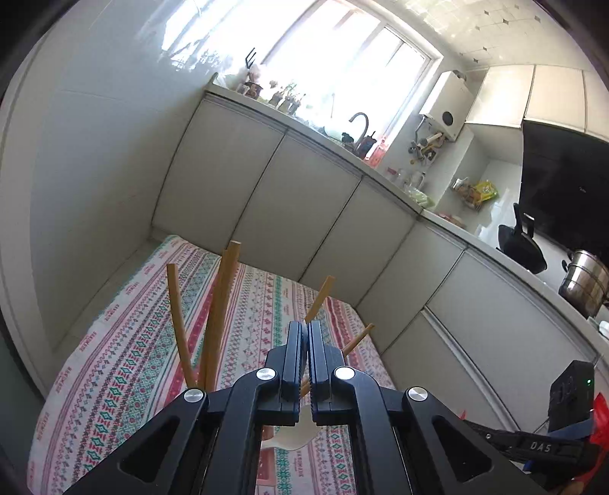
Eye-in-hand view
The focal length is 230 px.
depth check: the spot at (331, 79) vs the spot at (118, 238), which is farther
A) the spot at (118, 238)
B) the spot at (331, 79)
B
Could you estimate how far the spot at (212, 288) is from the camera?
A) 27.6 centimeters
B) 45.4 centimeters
B
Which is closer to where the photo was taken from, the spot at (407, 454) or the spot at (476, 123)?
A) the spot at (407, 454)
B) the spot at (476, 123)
A
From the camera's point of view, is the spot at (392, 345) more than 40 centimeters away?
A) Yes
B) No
A
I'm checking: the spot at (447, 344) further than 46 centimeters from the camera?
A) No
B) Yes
B
